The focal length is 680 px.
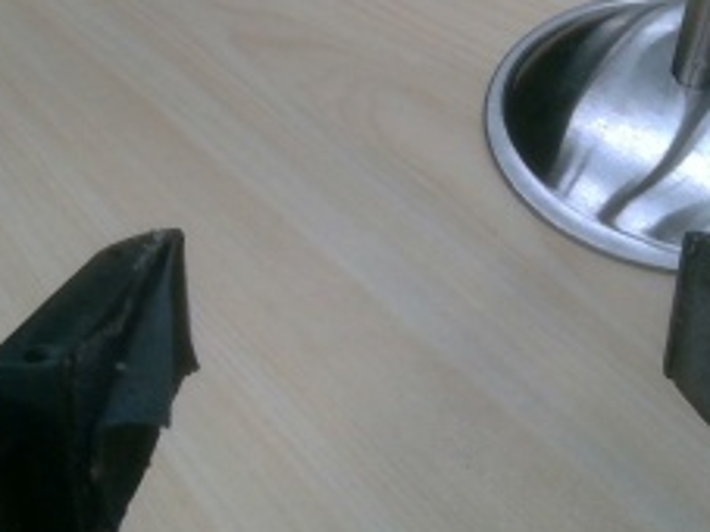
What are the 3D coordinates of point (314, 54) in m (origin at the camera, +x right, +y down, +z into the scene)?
(-0.018, -0.095, 0.299)

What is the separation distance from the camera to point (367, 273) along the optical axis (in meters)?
0.232

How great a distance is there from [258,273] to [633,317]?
0.124 meters

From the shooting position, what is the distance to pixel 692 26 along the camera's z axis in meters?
0.213

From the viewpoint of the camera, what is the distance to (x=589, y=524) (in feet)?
0.589

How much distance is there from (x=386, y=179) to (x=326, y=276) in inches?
1.82

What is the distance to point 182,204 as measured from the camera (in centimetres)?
26.2

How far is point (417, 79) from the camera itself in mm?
281

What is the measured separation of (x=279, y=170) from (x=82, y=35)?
0.153 meters

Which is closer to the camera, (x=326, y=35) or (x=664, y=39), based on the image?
(x=664, y=39)

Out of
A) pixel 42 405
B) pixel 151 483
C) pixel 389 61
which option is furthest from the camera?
pixel 389 61

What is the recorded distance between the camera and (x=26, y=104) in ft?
1.030

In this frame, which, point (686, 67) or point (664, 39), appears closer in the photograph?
point (686, 67)

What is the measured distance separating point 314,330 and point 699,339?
145 mm

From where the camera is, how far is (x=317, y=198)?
254 mm

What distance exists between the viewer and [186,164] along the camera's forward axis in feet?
0.901

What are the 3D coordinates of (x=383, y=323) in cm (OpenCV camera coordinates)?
(0.9, 1.8, 22.1)

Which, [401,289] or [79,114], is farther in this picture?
[79,114]

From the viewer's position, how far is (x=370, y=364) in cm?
21.4

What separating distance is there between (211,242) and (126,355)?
0.574 feet

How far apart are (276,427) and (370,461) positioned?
31 millimetres

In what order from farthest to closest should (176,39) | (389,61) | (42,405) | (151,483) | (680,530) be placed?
(176,39) > (389,61) > (151,483) > (680,530) > (42,405)

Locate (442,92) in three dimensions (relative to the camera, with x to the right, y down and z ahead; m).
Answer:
(0.036, -0.071, 0.275)
